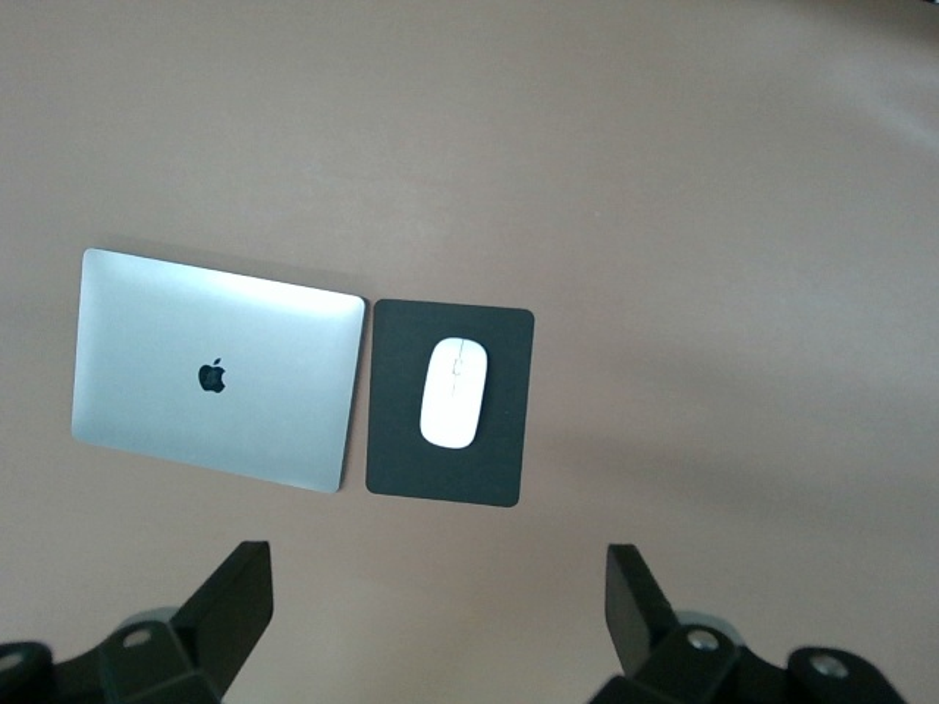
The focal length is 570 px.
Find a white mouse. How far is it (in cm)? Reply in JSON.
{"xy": [455, 385], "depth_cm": 56.4}
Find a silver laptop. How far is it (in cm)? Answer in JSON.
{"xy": [216, 370], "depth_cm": 59.1}
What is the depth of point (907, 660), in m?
0.591
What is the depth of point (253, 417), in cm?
59.5
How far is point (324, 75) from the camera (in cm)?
55.5
